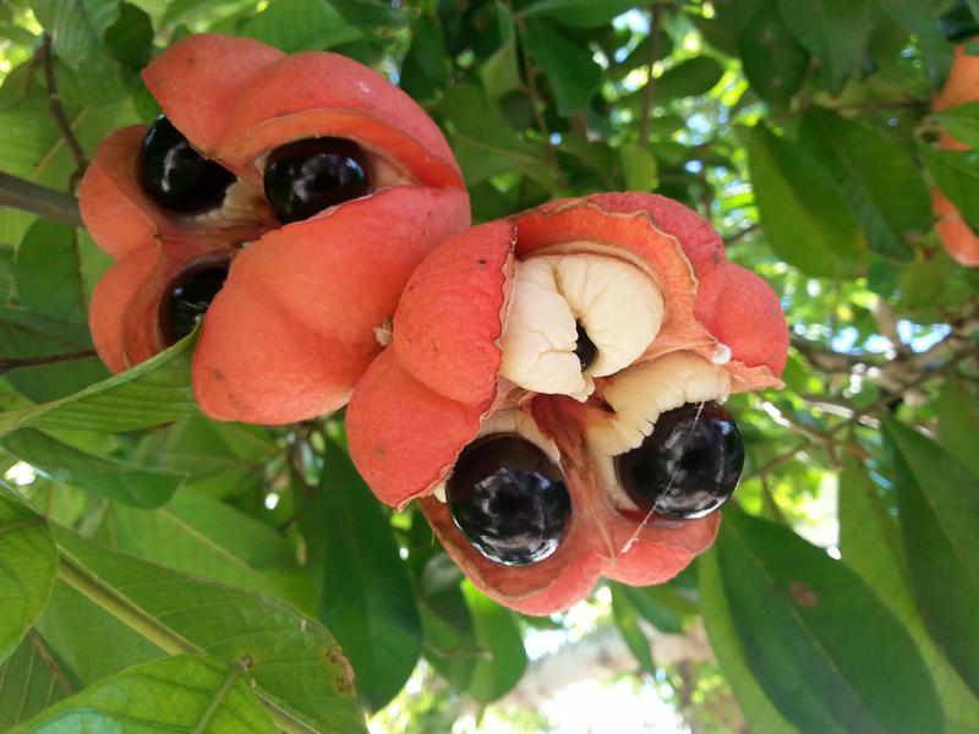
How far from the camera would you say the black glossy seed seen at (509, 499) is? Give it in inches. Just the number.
9.9
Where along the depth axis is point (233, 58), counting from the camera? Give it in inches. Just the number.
10.9
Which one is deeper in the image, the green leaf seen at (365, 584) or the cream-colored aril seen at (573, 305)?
green leaf
